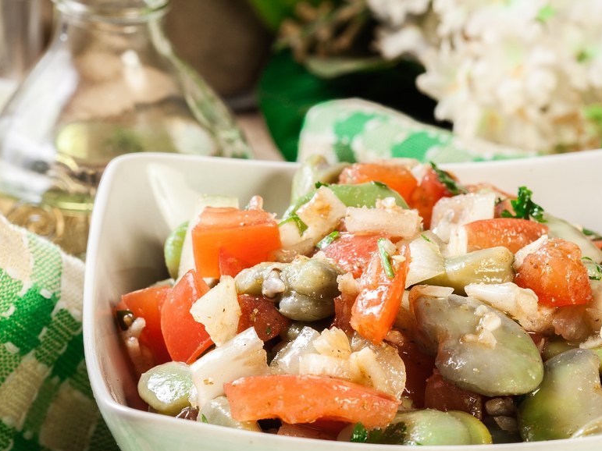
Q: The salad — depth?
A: roughly 10.4 inches
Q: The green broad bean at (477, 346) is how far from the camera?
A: roughly 10.2 inches
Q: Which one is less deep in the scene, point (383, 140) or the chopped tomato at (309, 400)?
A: the chopped tomato at (309, 400)
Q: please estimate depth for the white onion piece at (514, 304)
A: roughly 10.6 inches
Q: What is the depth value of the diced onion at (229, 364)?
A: roughly 10.2 inches
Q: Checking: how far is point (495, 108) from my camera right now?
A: roughly 17.2 inches
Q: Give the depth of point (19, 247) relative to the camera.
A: roughly 11.8 inches
